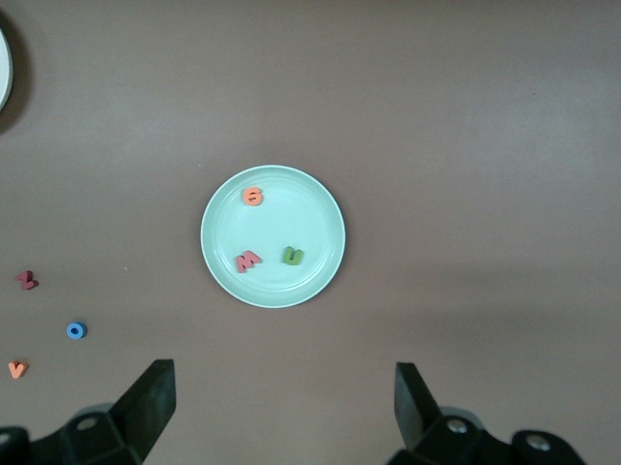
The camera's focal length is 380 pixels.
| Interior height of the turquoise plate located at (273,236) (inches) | 0.7 inches |
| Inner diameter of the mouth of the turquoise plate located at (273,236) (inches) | 7.4 inches |
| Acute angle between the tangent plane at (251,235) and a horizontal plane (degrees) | 2° |
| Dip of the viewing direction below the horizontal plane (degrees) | 83° |
